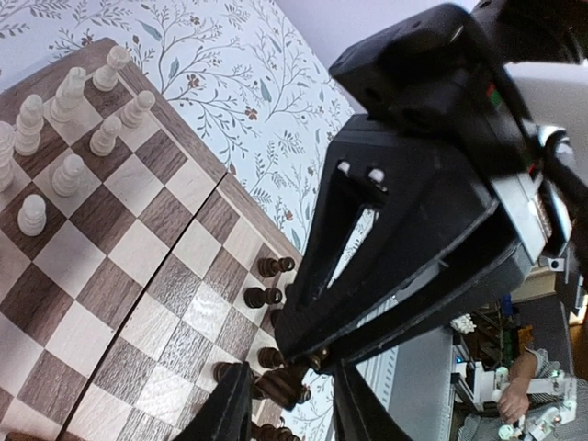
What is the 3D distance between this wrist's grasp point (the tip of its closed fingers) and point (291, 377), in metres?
0.005

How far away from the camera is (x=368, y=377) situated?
0.365 meters

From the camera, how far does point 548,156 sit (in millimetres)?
67

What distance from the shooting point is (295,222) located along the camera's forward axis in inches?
12.96

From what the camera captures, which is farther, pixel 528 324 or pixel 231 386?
pixel 528 324

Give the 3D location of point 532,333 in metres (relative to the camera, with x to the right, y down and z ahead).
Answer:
(2.555, 1.242, 2.486)

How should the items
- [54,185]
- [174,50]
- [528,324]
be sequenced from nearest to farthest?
[54,185] → [174,50] → [528,324]

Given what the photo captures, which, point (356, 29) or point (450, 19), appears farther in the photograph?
point (356, 29)

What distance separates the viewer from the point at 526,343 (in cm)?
244.5

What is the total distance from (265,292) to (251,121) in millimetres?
187

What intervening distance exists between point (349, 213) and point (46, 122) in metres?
0.170

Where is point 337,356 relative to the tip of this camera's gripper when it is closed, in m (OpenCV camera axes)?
(0.015, -0.005, 0.003)

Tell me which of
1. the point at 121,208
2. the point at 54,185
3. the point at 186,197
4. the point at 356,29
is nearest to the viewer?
the point at 54,185

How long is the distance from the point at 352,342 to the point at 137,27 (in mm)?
296

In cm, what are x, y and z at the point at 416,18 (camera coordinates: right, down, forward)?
(3.1, -4.9, 6.3)

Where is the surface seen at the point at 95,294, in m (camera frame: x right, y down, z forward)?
(-0.103, 0.041, 0.139)

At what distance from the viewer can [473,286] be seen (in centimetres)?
8.0

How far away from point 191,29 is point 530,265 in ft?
1.124

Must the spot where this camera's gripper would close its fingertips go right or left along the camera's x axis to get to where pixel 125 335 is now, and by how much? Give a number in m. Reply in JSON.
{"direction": "left", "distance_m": 0.090}

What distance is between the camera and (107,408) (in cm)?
12.3

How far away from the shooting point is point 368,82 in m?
0.080

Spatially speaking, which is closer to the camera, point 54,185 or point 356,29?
point 54,185

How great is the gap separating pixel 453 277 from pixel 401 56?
0.205ft

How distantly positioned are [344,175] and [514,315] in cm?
381.1

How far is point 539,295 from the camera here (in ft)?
8.993

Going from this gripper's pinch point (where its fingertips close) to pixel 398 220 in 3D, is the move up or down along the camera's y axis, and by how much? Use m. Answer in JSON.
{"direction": "up", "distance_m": 0.051}

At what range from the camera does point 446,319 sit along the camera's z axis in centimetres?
8.7
